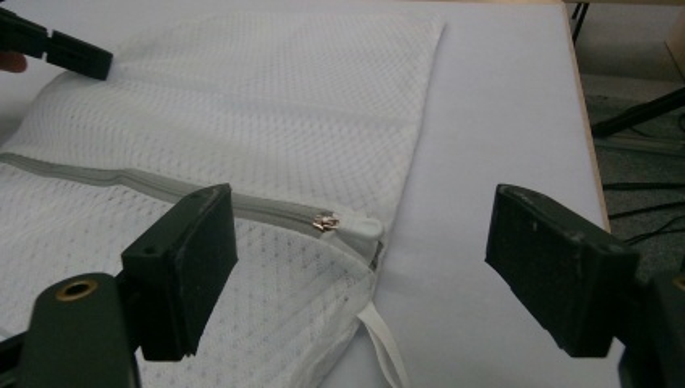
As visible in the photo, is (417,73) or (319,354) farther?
(417,73)

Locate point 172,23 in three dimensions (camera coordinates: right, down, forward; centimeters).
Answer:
(-19.6, -19.9, 40.5)

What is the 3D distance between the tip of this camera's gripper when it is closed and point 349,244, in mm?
61

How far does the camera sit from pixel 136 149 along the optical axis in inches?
9.64

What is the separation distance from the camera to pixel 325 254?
0.169m

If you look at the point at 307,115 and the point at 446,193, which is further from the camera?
the point at 307,115

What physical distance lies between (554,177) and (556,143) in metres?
0.031

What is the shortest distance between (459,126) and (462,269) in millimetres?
109

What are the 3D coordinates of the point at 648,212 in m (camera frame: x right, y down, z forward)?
(0.896, 0.051, 1.013)

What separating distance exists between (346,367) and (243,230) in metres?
0.088

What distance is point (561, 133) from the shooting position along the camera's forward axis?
21.4 centimetres

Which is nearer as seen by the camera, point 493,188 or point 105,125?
point 493,188

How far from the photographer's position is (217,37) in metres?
0.375

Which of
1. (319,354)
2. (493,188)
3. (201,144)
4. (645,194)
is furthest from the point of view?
(645,194)

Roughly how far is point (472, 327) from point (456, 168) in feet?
0.308

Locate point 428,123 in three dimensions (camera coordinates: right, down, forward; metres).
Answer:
(0.059, -0.048, 0.236)

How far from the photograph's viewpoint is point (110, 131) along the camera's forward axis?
255 millimetres

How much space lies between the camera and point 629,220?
1.005m

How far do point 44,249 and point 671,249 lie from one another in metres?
1.275

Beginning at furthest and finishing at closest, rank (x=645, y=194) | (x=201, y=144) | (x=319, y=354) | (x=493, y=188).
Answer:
(x=645, y=194) > (x=201, y=144) > (x=493, y=188) > (x=319, y=354)

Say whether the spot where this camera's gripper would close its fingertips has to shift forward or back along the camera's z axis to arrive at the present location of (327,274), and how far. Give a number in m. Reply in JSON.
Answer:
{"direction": "forward", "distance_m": 0.052}

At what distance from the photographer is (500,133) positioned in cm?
22.1

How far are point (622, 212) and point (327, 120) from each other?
1.148 m

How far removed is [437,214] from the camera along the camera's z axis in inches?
7.16

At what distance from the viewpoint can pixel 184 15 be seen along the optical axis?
1.448 feet

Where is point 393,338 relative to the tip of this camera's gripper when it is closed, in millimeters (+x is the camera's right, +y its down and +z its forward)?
(12, 50, 29)

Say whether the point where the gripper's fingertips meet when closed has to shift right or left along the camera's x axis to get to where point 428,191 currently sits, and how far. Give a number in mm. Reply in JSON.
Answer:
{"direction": "right", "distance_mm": 39}
